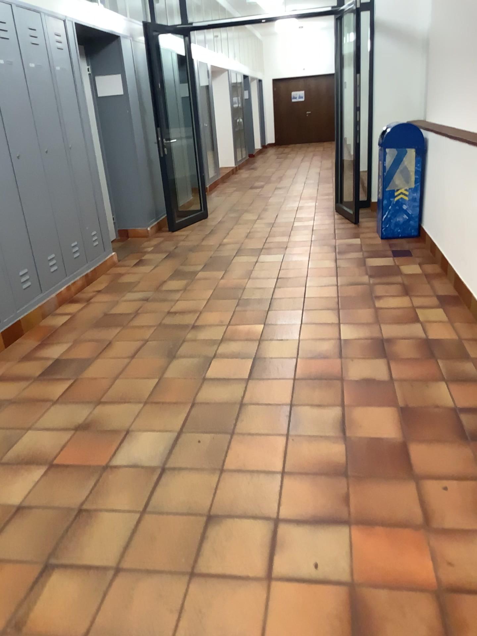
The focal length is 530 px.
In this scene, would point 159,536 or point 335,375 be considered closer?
point 159,536

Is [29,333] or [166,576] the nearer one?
[166,576]

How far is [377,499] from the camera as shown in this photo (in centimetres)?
190

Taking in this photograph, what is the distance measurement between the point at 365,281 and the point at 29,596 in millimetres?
3213

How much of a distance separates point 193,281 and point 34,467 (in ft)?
7.99

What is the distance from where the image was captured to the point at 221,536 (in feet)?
5.86

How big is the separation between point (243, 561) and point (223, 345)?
1.66 meters

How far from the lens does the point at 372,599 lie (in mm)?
1518

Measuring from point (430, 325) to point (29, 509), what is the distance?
8.01 ft

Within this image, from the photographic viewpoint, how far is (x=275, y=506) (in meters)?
1.90

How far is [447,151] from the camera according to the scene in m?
4.21

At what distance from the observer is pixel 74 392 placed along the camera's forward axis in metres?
2.83

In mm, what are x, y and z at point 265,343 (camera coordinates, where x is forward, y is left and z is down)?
(3217, -174, 194)

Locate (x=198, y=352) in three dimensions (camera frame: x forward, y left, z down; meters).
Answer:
(3.16, 0.23, 0.25)

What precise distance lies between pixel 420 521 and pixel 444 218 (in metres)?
3.16

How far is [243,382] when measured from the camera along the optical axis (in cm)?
278

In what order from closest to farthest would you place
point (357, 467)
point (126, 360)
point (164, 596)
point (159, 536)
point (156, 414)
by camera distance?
point (164, 596)
point (159, 536)
point (357, 467)
point (156, 414)
point (126, 360)

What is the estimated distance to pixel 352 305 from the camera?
3.67 meters

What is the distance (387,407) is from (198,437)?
34.9 inches

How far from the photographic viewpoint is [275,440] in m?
2.29

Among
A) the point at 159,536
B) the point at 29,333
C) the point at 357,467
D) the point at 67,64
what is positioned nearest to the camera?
the point at 159,536

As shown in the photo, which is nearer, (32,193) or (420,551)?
(420,551)

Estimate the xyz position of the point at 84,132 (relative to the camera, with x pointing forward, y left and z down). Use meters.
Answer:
(4.76, 1.38, -1.62)
